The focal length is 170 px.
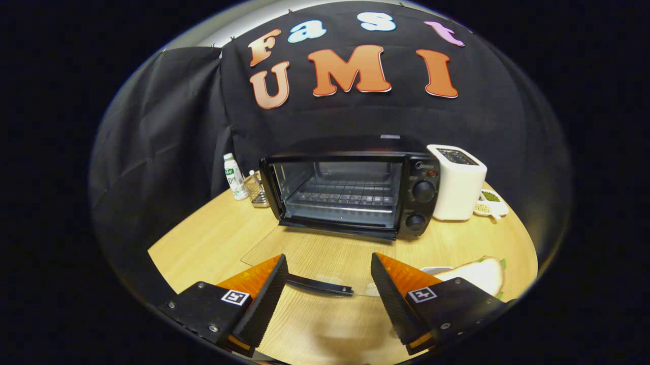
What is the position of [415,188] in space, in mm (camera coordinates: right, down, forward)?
(129, -1, 229)

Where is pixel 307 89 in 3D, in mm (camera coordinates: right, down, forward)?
(-98, -515, 614)

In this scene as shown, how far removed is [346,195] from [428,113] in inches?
20.13

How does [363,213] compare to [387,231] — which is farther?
[363,213]

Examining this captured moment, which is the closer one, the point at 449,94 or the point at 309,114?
the point at 449,94

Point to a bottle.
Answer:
[234,176]

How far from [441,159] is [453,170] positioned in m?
0.038

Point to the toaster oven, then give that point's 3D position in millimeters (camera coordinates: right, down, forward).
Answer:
(351, 190), at (55, 3, 427)

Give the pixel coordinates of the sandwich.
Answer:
[480, 274]

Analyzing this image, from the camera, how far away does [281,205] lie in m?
0.342

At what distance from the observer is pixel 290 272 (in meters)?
0.247

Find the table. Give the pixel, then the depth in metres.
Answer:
(213,238), 0.338 metres

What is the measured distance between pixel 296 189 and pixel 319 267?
8.69 inches

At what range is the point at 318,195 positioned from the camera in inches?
16.07

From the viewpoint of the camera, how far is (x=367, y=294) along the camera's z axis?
0.657ft

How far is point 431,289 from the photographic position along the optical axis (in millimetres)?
64

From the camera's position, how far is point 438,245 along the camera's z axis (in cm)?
26.0

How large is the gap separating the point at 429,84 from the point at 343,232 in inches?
27.07

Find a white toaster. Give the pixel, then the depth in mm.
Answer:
(457, 182), 268 mm

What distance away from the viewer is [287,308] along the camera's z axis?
0.601ft

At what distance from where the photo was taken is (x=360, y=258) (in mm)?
264

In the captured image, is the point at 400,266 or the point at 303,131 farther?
the point at 303,131
